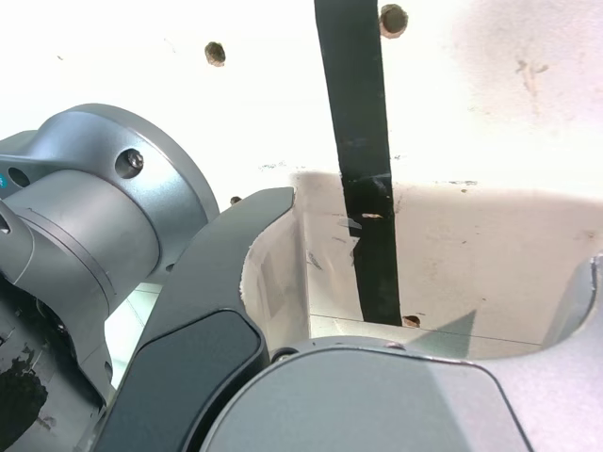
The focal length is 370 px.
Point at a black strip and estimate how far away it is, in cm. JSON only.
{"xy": [364, 160], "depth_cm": 14.4}
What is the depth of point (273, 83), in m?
0.138
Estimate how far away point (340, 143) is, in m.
0.143
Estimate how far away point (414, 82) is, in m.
0.122
